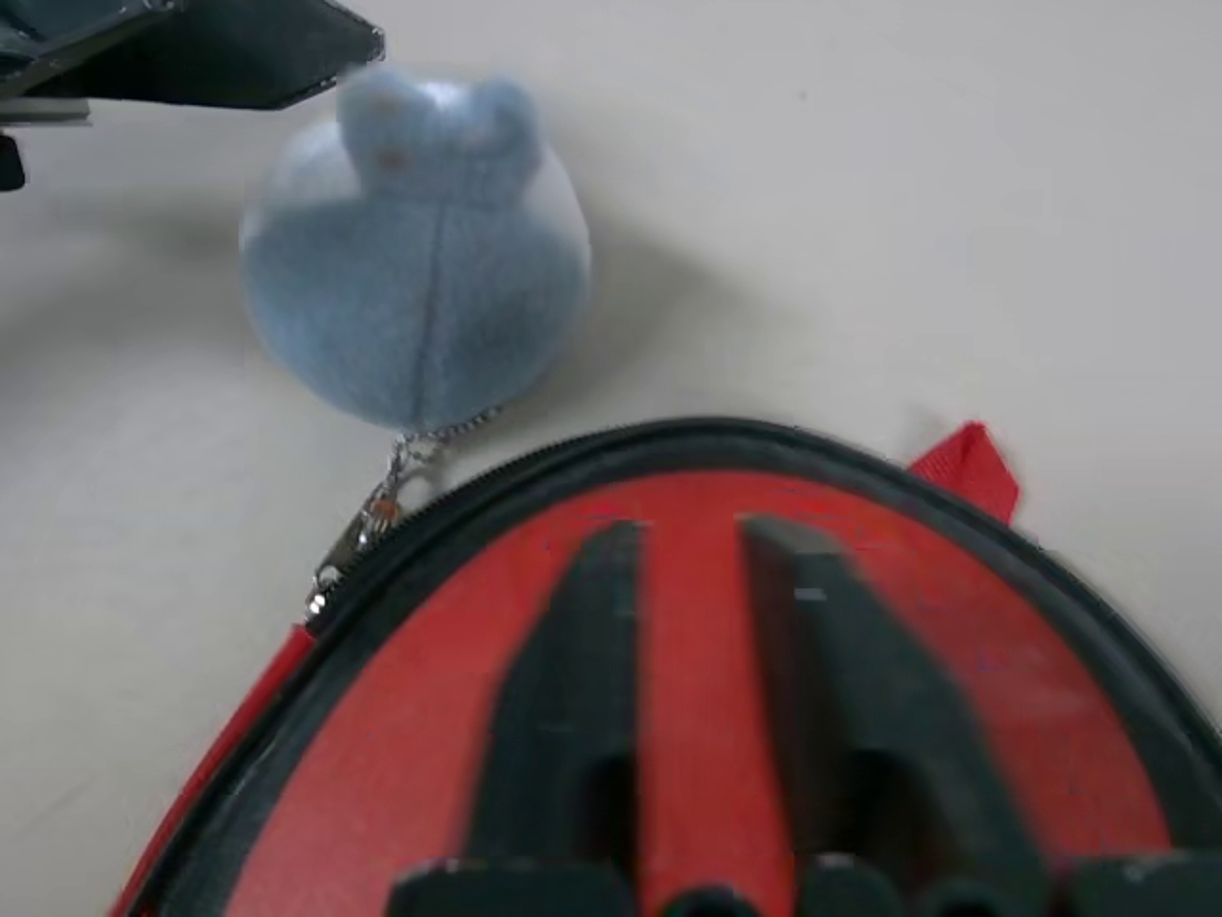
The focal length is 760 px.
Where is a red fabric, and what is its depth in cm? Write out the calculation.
Location: (965, 463)
Edge pixels: (937, 443), (1018, 486)
Size in pixels = sqrt((1018 - 937)^2 + (486 - 443)^2) = 92 px
Physical size ≈ 2.0 cm
Depth = focal length * physical size / size in pixels = 760 * 2.0 / 92 = 16.5 cm
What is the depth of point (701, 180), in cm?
23.9
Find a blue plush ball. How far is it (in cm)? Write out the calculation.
Location: (417, 239)
Edge pixels: (307, 382), (537, 124)
Size in pixels = sqrt((537 - 307)^2 + (382 - 124)^2) = 346 px
Physical size ≈ 7.2 cm
Depth = focal length * physical size / size in pixels = 760 * 7.2 / 346 = 15.8 cm
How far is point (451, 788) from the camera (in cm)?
12.2
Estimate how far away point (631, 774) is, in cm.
6.5
